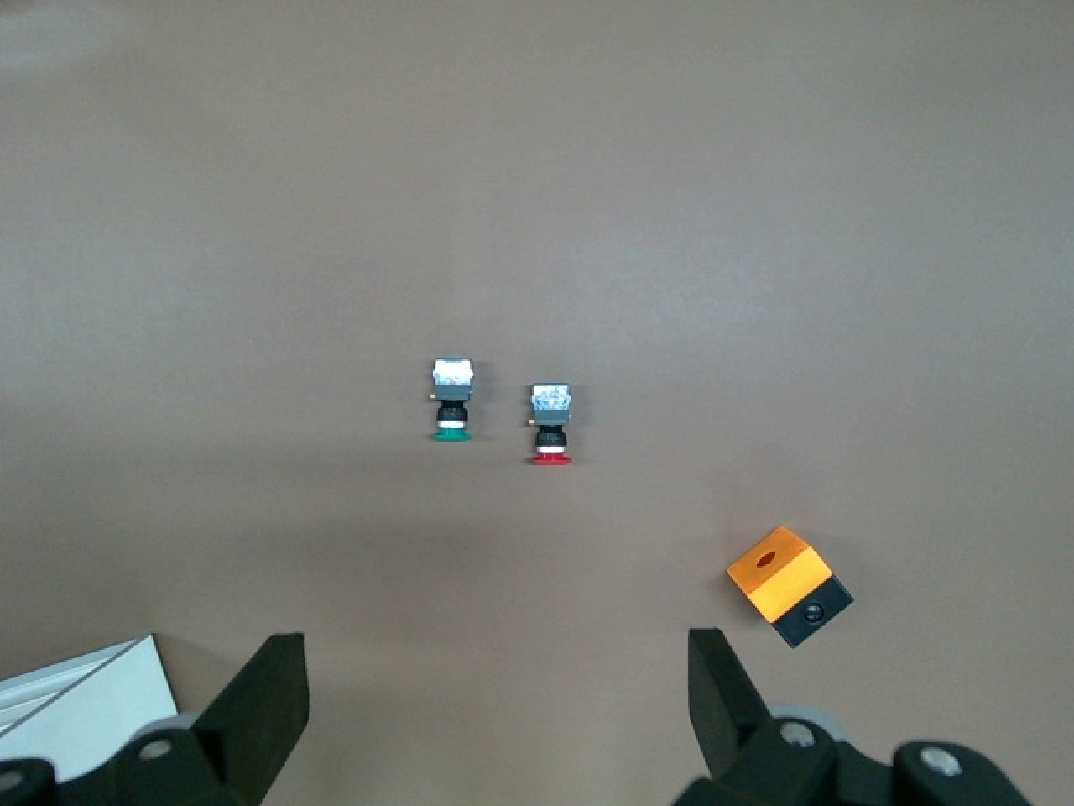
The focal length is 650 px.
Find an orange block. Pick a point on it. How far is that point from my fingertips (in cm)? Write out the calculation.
Where the fingertips would meet: pixel (498, 642), depth: about 16.4 cm
Orange block: pixel (781, 570), depth: about 57.0 cm
Ahead = object depth - fingertip depth = 57.0 - 16.4 = 40.6 cm
Right of the fingertips: about 22.2 cm
Down from the fingertips: about 8.5 cm
Straight-line distance = sqrt(ahead^2 + right^2 + down^2) = sqrt(40.6^2 + 22.2^2 + 8.5^2) = 47.0 cm
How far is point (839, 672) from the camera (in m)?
0.66
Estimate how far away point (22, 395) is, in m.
0.65
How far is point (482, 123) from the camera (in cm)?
61.3
